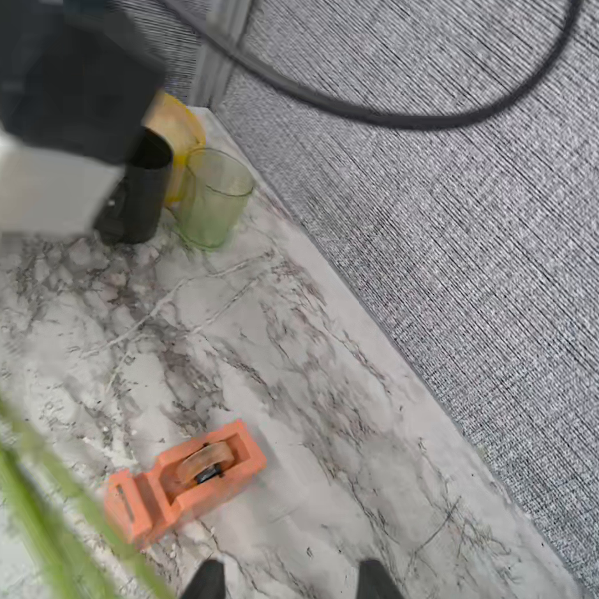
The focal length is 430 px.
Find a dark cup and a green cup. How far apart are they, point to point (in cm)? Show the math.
Dark cup: pixel (127, 221), depth ≈ 48.3 cm
Green cup: pixel (216, 184), depth ≈ 52.6 cm
Offset in the image plane ≈ 10.8 cm
Depth offset = 52.6 - 48.3 = 4.3 cm
Straight-line distance = sqrt(offset in the image plane^2 + depth offset^2) = sqrt(10.8^2 + 4.3^2) = 11.6 cm
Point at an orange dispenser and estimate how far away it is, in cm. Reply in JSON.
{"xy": [199, 473], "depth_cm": 32.4}
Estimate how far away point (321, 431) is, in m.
0.480
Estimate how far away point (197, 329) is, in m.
0.490
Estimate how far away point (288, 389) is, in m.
0.496
